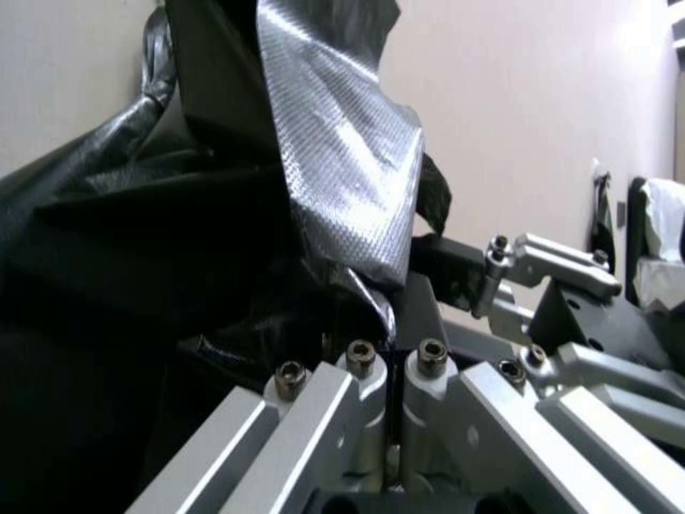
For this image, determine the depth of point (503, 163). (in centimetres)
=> 67.0 centimetres or so.
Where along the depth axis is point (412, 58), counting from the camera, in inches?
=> 17.8 inches from the camera.
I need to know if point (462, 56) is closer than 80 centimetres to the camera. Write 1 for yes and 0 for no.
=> 1
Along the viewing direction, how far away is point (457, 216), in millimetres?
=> The depth is 552 millimetres.
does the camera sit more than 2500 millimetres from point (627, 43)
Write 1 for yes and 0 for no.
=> 0
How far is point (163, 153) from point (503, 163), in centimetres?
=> approx 62.7 centimetres
